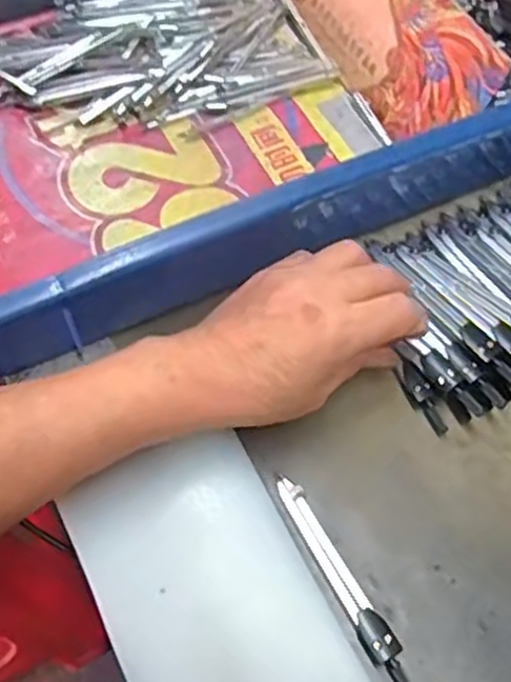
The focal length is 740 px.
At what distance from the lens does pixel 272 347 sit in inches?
12.78

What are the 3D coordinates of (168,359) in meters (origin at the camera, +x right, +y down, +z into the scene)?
(-0.038, 0.009, 0.325)

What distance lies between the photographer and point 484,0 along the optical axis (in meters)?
0.413

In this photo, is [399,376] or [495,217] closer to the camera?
[399,376]

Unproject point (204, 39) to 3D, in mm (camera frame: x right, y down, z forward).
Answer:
(-33, -192, 485)

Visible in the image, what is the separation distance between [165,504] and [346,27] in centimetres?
32.1

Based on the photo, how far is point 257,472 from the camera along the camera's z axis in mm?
358

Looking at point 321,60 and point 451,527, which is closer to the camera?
point 451,527

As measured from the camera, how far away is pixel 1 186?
44.6cm

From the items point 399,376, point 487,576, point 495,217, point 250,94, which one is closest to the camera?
point 487,576

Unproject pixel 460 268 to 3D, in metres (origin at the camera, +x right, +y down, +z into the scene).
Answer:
(0.113, -0.039, 0.407)

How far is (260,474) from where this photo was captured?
35.8cm

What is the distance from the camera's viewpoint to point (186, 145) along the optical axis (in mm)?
464

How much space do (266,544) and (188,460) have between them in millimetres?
55

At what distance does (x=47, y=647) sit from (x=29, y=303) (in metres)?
0.580

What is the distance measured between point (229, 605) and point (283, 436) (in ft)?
0.287

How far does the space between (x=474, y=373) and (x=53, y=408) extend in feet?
0.686

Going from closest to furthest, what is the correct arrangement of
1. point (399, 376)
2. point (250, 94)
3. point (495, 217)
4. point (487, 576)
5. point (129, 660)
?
point (129, 660)
point (487, 576)
point (399, 376)
point (495, 217)
point (250, 94)

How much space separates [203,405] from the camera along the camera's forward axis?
0.326m

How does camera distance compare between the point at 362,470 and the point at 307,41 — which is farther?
the point at 307,41

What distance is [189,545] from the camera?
0.338m

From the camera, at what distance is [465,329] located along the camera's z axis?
0.379 m

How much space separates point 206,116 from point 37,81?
10.8 centimetres
